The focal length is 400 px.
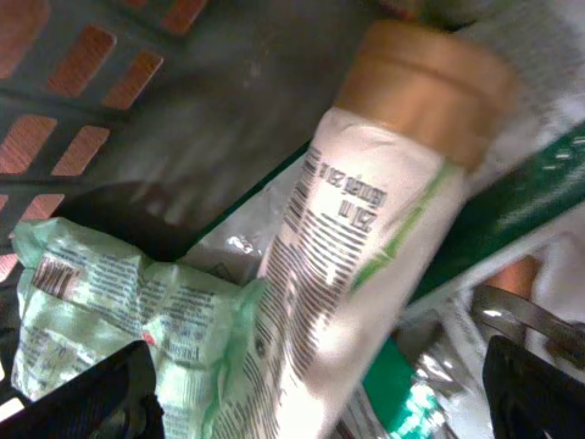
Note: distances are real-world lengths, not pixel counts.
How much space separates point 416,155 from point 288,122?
0.07 m

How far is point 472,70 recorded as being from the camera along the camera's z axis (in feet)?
0.32

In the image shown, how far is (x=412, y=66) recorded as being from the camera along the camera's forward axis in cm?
9.8

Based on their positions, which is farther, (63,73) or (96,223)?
(96,223)

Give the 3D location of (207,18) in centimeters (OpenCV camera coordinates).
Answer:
(-3.2, -7.6, 15.1)

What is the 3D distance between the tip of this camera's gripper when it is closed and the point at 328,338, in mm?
17

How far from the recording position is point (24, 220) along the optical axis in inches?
6.68

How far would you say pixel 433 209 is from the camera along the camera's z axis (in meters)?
0.10

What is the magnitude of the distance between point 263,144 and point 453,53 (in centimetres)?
8.7

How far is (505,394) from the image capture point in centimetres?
8.2

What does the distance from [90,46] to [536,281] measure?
156 mm

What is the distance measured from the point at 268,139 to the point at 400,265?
8.3 centimetres

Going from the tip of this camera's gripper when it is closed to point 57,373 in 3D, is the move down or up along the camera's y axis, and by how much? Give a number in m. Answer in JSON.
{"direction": "down", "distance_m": 0.026}

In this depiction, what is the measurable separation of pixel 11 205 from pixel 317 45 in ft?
0.43

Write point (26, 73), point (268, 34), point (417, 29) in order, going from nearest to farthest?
point (417, 29) → point (26, 73) → point (268, 34)

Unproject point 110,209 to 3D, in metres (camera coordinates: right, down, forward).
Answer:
(-0.082, -0.005, 0.185)

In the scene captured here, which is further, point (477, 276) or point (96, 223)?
point (96, 223)

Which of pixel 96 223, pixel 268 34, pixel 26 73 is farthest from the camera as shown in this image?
pixel 96 223

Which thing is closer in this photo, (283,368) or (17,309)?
(283,368)

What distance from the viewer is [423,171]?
3.84 inches

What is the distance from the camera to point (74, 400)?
2.72 inches

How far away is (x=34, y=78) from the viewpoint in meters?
0.12

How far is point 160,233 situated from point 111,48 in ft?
0.26

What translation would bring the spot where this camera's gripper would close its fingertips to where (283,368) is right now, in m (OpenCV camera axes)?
(-0.009, 0.013, 0.029)

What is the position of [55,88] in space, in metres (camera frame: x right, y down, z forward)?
(-0.075, -0.042, 0.131)

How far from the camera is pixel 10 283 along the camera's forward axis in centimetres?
19.3

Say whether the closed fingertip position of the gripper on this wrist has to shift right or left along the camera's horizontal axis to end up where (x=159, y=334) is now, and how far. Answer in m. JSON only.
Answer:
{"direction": "left", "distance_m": 0.054}
